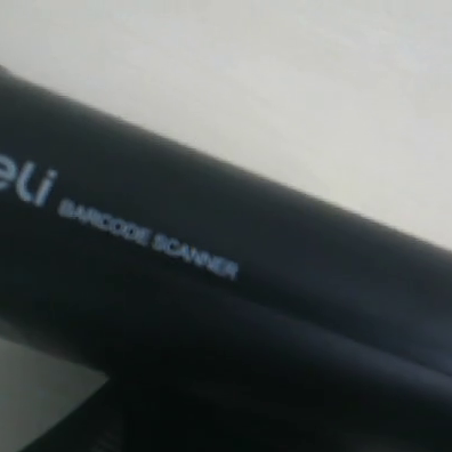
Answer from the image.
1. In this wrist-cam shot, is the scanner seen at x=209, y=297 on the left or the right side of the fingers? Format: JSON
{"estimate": "left"}
